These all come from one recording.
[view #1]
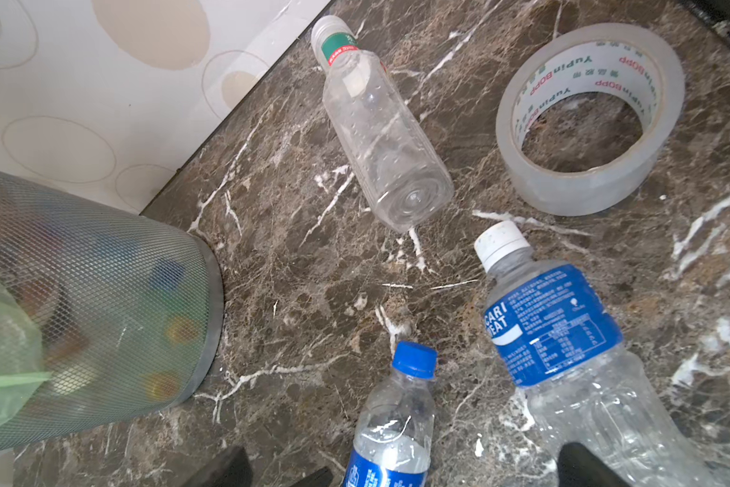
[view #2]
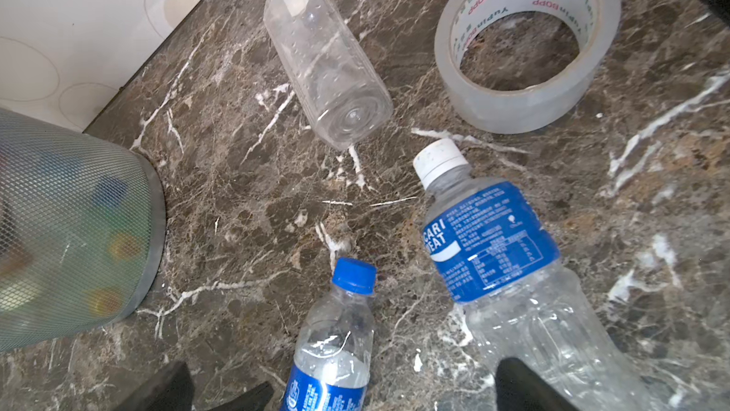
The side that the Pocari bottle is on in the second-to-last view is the right.
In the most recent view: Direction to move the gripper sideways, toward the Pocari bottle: right.
